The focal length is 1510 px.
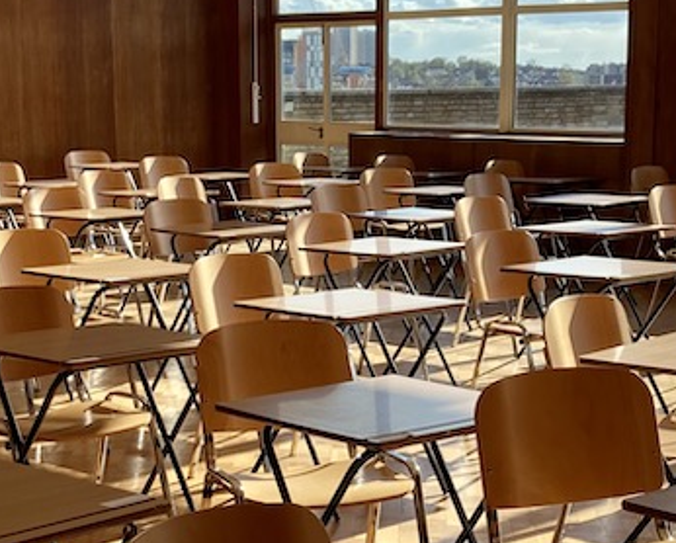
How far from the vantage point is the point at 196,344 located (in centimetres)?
466

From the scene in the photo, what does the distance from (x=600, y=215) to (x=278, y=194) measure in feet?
9.12

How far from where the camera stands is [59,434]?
5.01 metres

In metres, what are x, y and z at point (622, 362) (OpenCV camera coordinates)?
(0.83, 0.27, 4.40)

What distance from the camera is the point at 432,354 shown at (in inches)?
351

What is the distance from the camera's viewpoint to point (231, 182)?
1604 cm

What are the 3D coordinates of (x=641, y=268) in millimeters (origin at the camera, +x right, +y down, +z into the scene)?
(1393, -13, 6925)

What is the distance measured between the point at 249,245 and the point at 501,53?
12.2 feet

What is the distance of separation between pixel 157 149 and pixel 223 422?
12299mm

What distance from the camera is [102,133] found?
634 inches

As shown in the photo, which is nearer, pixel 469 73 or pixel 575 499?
pixel 575 499

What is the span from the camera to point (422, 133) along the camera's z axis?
1515 cm

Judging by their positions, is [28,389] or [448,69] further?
[448,69]

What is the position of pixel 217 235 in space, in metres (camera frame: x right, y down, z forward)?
(-0.66, -0.20, 8.32)

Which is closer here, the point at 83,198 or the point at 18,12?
the point at 83,198

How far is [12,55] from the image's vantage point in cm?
1530

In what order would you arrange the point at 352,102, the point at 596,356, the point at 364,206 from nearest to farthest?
the point at 596,356 → the point at 364,206 → the point at 352,102

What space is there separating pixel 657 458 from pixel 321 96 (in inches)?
519

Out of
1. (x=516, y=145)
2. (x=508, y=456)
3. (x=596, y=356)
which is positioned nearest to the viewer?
(x=508, y=456)

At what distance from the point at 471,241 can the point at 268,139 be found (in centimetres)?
999

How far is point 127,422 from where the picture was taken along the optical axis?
5.17m

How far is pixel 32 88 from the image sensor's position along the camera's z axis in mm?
15477

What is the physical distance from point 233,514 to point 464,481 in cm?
370
